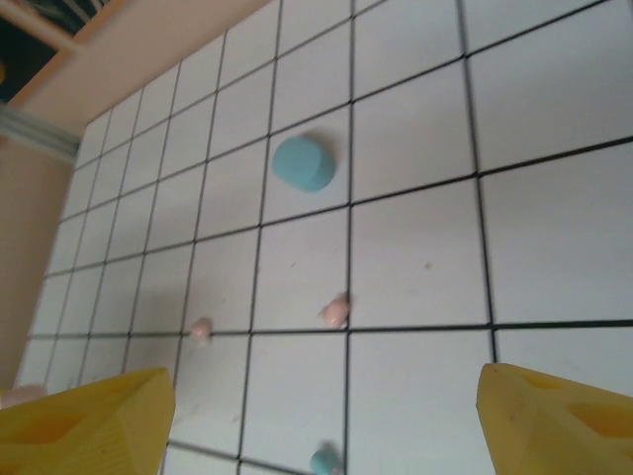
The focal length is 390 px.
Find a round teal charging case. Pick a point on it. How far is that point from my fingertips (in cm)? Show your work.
Where the fingertips would meet: at (324, 385), depth ≈ 9.3 cm
Round teal charging case: at (302, 163), depth ≈ 33.2 cm
Ahead = object depth - fingertip depth = 33.2 - 9.3 = 23.9 cm
Right of the fingertips ≈ -1.4 cm
Down from the fingertips ≈ -10.0 cm
Distance = √(ahead² + right² + down²) = √(23.9² + (-1.4)² + (-10.0)²) = 25.9 cm
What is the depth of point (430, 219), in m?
0.272
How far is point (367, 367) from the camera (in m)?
0.269
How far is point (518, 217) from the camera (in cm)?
23.8
